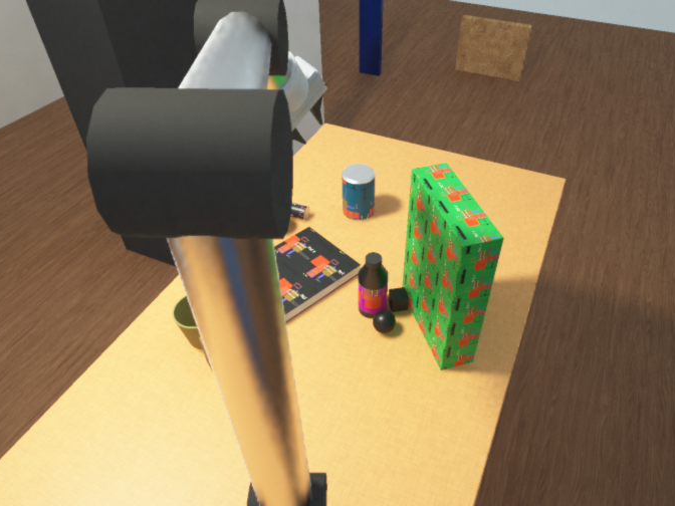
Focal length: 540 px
closest to lens, the cube at [398, 299] or the box at [448, 263] - The box.
the bottle at [372, 286] distance from viewpoint - 952 mm.
the point at [205, 77] distance from viewpoint - 302 mm.
the point at [364, 240] distance from viewpoint - 1175 mm.
the can at [358, 192] z distance from camera - 1164 mm.
